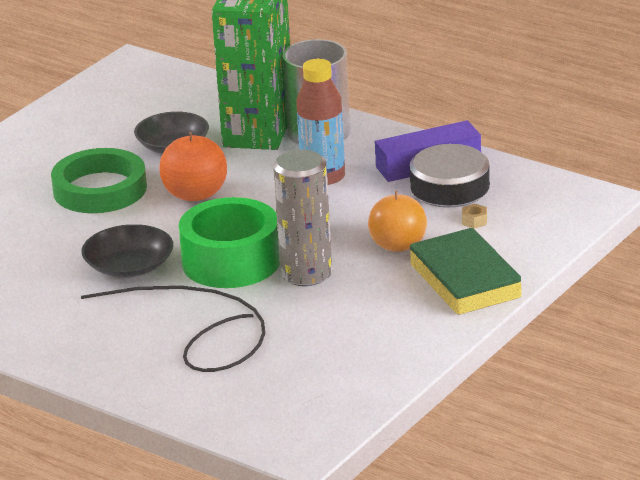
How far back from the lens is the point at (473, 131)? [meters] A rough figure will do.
2.9
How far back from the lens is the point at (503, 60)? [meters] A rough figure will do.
4.6
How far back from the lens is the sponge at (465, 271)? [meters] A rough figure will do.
2.6
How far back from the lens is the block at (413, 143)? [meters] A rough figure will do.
2.9
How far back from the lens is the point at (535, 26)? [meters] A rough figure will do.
4.7
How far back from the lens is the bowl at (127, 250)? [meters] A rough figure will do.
2.7
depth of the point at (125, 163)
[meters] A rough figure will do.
2.9
